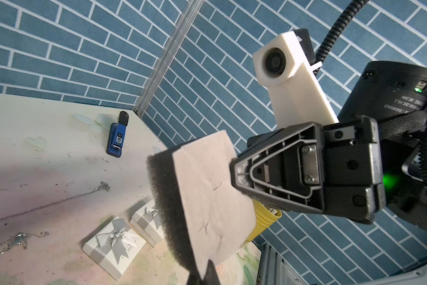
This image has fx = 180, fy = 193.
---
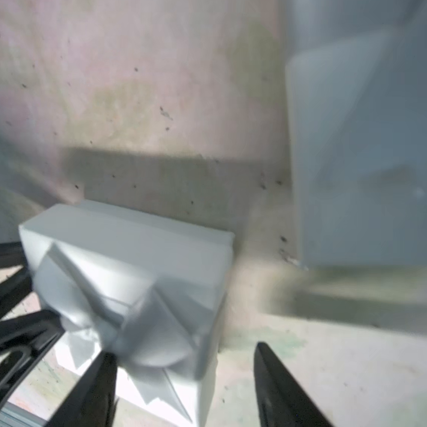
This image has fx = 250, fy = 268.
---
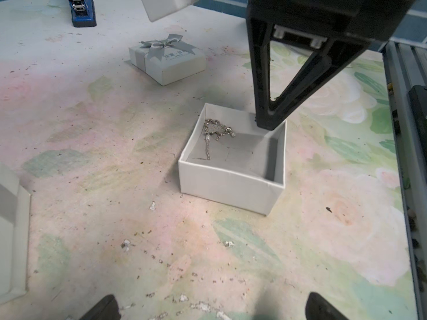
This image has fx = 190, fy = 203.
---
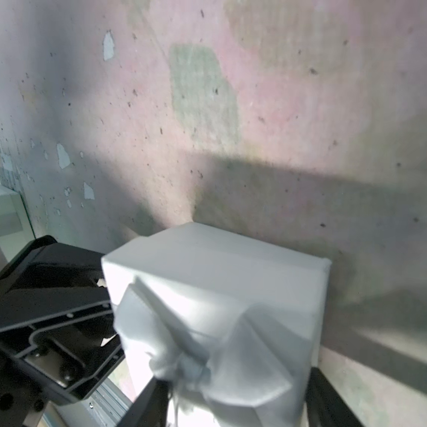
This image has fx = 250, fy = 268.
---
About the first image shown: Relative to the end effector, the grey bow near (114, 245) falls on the left.
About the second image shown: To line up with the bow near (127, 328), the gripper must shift left.
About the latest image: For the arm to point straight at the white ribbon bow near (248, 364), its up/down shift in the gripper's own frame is 2.5 centimeters up.
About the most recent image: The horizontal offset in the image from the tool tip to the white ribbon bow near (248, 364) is 0.4 centimeters right.
